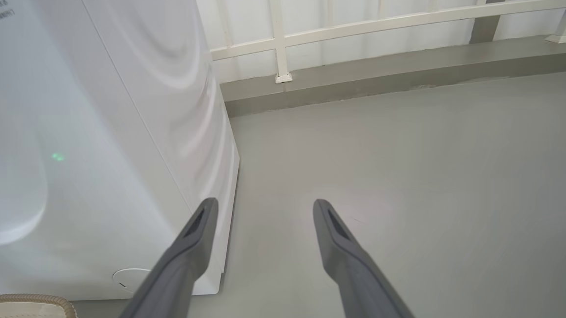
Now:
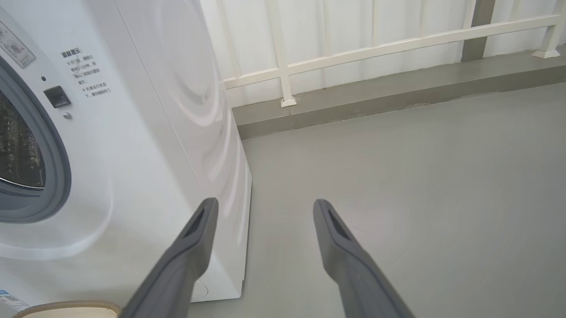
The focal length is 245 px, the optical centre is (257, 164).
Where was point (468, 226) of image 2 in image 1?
[478, 220]
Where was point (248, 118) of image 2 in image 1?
[238, 94]
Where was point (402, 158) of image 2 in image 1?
[405, 143]
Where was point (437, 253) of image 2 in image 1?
[443, 250]
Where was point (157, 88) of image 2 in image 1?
[97, 22]
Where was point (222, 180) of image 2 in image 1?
[198, 159]
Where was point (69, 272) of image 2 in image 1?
[13, 262]
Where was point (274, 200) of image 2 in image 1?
[262, 184]
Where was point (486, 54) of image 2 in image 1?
[496, 37]
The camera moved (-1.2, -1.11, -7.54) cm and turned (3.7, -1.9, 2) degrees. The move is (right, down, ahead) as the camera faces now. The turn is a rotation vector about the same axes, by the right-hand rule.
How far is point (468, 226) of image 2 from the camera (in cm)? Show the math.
Match in image 1: (478, 220)
Lens distortion: too large to triangulate
Depth ≈ 48.2 cm
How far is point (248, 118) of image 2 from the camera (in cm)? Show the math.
Match in image 1: (238, 94)
Lens distortion: small
With the camera's turn undone = (238, 94) rotated by (-3.7, 1.9, -2) degrees = (244, 112)
Disparity in y = 112 - 118 = -6 px, too small to triangulate
Depth ≈ 100.5 cm
